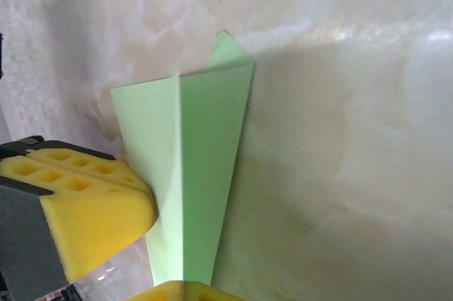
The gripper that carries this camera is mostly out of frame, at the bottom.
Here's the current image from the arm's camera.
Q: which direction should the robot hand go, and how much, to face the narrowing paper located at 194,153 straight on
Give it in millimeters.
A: right by 3, up by 37
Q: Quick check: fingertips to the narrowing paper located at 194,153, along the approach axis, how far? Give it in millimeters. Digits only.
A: 18
